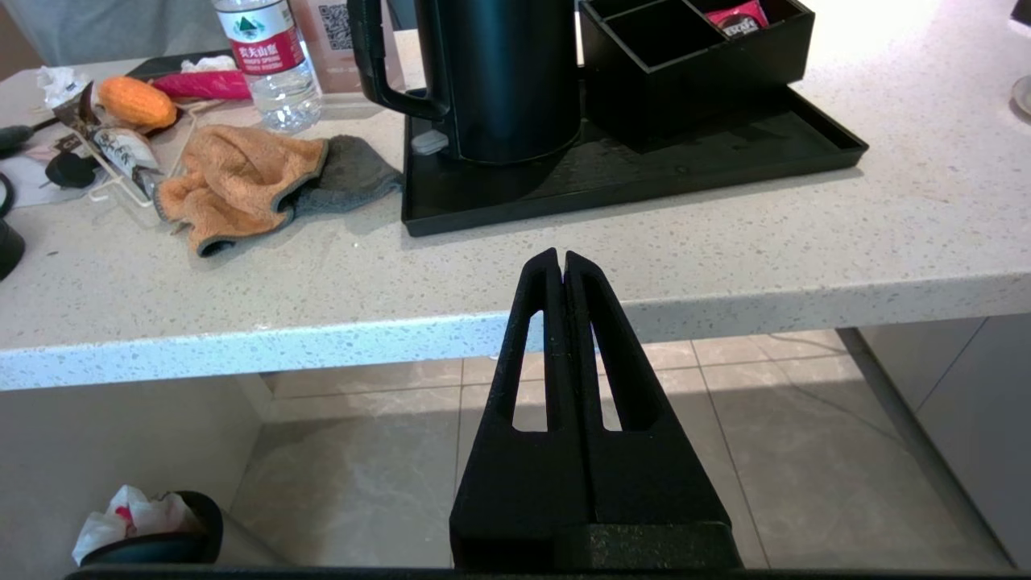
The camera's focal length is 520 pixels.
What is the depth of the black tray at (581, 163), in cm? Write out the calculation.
Physical size ≈ 37.3 cm
Opposite edges: (405, 177), (864, 141)
Apparent size = √((864 − 405)² + (177 − 141)²) = 460 px
Depth = focal length × physical size ÷ apparent size = 520 × 37.3 ÷ 460 = 42.2 cm
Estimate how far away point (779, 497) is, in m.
1.126
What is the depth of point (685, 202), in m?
0.403
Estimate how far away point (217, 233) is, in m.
0.396
